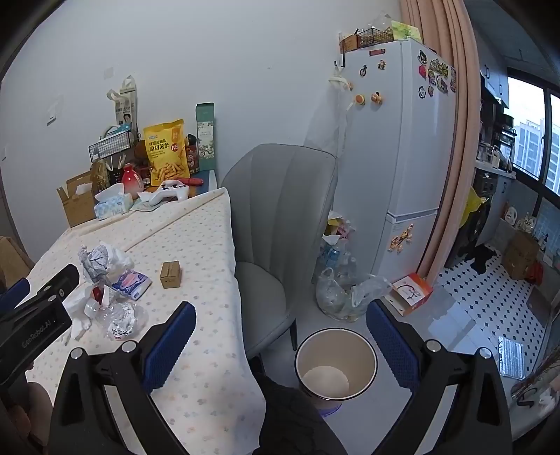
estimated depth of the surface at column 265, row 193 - 0.75 metres
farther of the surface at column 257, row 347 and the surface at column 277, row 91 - the surface at column 277, row 91
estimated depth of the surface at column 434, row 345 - 0.06 metres
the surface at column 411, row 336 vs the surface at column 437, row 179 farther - the surface at column 437, row 179
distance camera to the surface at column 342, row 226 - 1.28 metres
